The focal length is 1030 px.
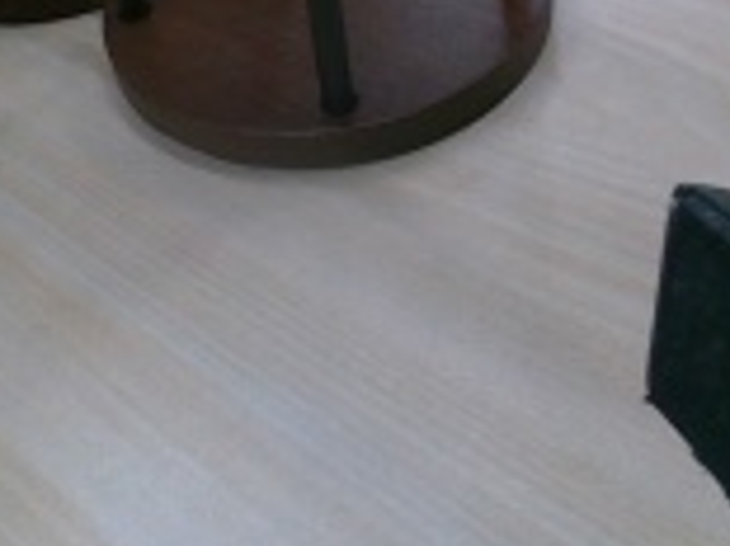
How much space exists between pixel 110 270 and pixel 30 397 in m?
0.031

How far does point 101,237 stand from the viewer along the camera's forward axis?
0.211 meters

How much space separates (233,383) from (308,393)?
14mm

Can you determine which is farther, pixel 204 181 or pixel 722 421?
pixel 204 181

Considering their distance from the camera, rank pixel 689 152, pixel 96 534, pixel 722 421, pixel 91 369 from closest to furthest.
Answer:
pixel 722 421 → pixel 96 534 → pixel 91 369 → pixel 689 152

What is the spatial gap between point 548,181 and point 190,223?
73 millimetres

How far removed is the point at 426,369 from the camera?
18.5 centimetres

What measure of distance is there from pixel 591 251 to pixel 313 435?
63 millimetres

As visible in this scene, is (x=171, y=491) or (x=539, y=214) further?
(x=539, y=214)

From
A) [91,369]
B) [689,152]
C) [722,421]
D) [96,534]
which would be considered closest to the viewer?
[722,421]

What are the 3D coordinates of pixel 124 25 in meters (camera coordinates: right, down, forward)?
(-0.058, -0.060, 0.239)

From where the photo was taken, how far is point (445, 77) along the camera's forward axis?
215mm

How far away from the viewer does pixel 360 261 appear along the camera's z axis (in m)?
0.201

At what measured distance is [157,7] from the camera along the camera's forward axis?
0.242 m

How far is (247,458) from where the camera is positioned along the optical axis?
17.6 cm

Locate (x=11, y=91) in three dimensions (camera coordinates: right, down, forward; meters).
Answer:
(-0.089, -0.045, 0.245)

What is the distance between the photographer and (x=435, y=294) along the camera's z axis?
0.195 m

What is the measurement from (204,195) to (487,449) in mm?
81

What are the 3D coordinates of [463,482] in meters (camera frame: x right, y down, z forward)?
(0.015, 0.033, 0.171)

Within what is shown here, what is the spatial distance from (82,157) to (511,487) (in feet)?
0.393

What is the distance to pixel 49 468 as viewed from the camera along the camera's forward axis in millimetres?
178

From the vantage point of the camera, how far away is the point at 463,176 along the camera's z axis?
0.213m

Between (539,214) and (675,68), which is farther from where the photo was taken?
(675,68)
